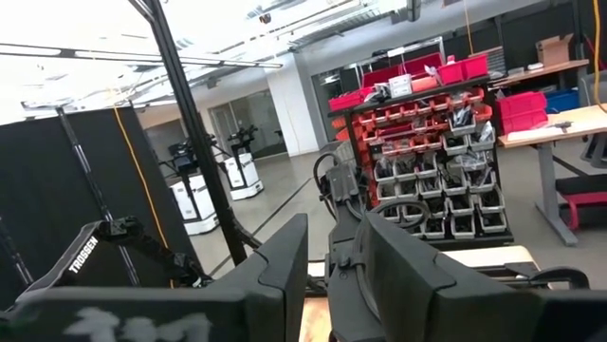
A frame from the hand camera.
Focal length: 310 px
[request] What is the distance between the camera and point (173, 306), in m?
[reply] Estimated at 0.034 metres.
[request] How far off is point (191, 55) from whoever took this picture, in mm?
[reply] I'd estimate 4859 millimetres.
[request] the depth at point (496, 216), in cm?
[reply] I'd say 213.0 centimetres.
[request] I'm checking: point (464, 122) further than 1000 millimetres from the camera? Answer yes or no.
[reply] yes
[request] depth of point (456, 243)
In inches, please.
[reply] Maybe 88.7 inches.
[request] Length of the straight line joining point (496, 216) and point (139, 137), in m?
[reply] Around 2.807 metres.
